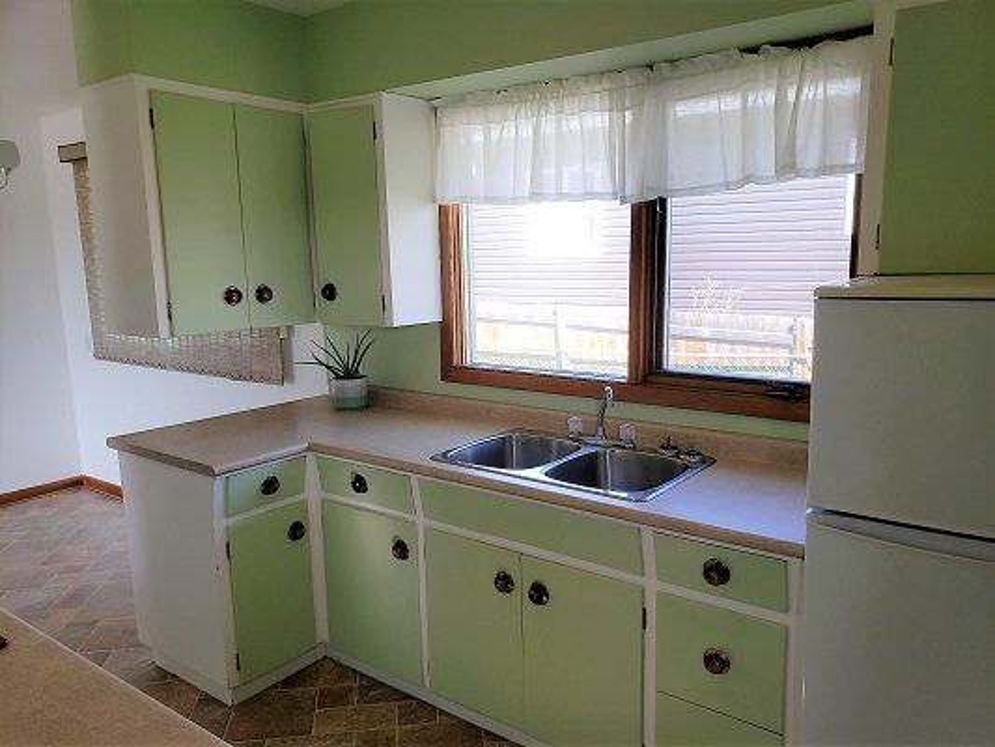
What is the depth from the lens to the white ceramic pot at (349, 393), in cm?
312.1
